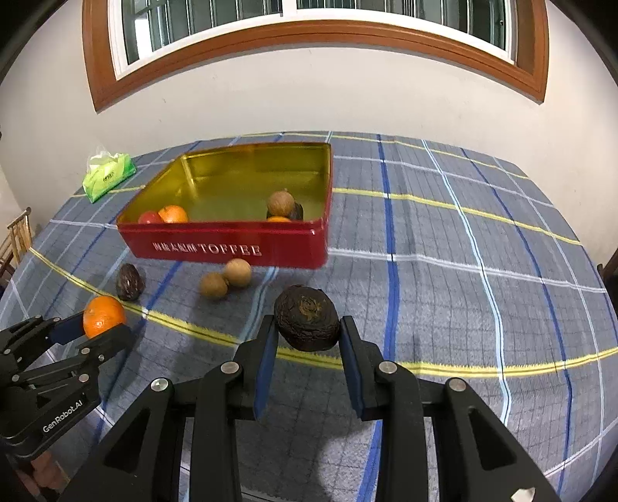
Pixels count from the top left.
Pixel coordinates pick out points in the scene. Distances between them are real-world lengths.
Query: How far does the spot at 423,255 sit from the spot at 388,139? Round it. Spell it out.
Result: Thirteen inches.
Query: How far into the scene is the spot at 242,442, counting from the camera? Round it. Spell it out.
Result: Five inches.
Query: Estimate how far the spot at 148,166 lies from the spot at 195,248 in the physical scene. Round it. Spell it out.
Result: Seventeen inches.
